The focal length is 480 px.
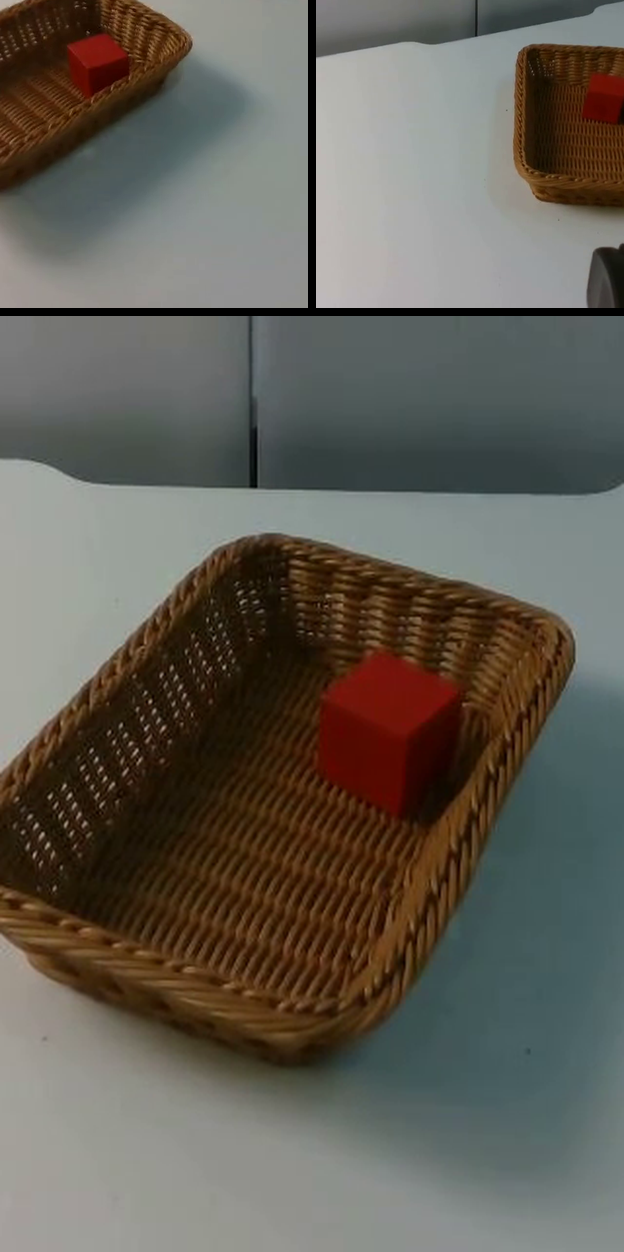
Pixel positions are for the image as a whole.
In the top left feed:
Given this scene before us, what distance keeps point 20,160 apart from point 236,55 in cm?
32.3

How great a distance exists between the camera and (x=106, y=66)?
52.0 centimetres

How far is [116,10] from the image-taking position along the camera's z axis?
60.8 cm

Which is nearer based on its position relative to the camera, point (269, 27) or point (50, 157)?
point (50, 157)

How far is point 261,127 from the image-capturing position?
21.02 inches

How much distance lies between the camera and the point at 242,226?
0.441 meters

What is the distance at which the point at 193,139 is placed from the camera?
52.1 cm

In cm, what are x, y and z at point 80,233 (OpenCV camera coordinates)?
(-6.5, 7.1, 43.8)

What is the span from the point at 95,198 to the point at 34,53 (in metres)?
0.234

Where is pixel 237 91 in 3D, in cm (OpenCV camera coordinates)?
(10.1, -7.5, 57.8)

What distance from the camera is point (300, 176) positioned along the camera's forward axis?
0.484m

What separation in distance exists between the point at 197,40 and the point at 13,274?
15.34 inches

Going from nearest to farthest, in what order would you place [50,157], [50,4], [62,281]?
1. [62,281]
2. [50,157]
3. [50,4]

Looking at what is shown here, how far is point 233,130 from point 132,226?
16.7 centimetres

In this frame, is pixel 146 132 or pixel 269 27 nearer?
pixel 146 132

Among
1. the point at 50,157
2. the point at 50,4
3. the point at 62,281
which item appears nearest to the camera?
the point at 62,281

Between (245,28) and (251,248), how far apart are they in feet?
1.181

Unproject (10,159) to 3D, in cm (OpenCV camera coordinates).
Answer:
(-12.2, 0.5, 42.5)

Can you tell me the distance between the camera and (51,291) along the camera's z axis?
1.312ft

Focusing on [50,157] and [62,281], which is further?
[50,157]

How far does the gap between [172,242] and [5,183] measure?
0.167m

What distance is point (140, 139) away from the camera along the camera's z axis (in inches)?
20.46

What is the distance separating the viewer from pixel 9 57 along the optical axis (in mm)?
588
